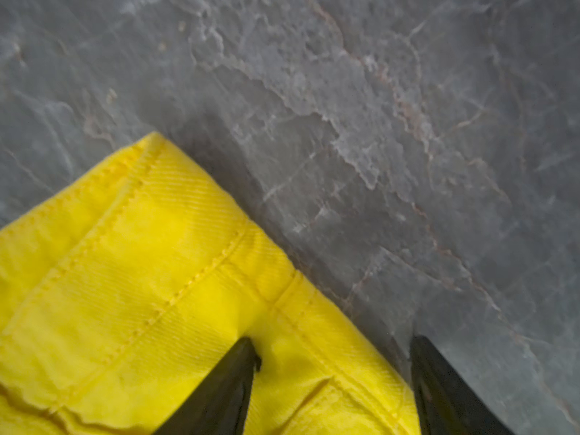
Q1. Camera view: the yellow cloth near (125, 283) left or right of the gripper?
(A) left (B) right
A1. (A) left

